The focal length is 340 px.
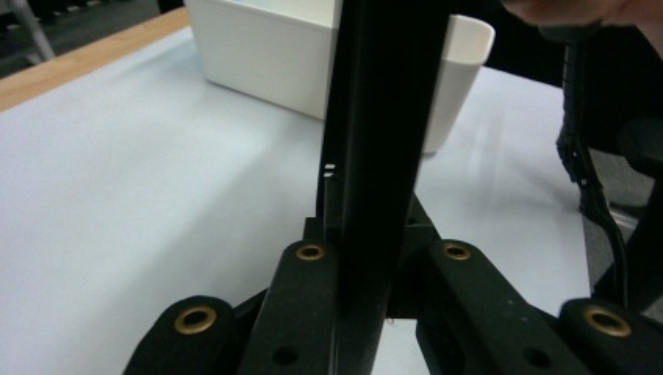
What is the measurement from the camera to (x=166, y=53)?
1.341 ft

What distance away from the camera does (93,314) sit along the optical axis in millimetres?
189

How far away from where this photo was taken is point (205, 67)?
35.1cm

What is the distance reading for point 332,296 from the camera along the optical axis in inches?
2.43

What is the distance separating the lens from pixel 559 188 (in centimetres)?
30.1

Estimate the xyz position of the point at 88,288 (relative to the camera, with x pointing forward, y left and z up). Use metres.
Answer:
(0.199, 0.144, -0.060)

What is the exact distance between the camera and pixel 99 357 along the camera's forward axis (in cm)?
17.5

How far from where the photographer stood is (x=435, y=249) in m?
0.076

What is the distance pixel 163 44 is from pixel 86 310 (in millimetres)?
351

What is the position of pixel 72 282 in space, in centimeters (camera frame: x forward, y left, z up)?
(20.1, 15.4, -5.7)

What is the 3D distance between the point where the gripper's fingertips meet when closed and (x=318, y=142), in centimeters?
20.9

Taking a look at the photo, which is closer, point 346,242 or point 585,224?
point 346,242

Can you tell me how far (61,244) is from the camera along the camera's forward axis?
0.218 meters

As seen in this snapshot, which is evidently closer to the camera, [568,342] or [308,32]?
[568,342]

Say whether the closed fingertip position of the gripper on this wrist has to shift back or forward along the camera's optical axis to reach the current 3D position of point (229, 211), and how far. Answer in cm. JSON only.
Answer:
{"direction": "forward", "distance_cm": 13.6}

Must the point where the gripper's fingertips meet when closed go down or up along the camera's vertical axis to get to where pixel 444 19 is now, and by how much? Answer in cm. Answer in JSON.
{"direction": "up", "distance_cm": 3.1}

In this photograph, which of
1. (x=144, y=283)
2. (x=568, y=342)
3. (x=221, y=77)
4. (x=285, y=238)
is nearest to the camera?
(x=568, y=342)

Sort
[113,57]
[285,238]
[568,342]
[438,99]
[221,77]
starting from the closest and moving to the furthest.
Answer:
[568,342], [285,238], [438,99], [221,77], [113,57]

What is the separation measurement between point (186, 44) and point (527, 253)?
0.442 meters

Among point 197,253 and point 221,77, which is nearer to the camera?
point 197,253

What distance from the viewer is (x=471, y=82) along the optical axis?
26.3 cm

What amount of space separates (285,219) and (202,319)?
0.188 m

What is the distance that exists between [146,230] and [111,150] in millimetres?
98

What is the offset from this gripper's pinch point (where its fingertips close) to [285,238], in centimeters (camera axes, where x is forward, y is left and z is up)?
(12.5, 4.2, -2.9)

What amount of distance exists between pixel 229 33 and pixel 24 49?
74.45 inches

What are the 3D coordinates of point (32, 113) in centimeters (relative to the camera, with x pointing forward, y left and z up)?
(30.7, 27.3, 6.8)

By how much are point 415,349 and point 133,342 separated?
6.08 inches
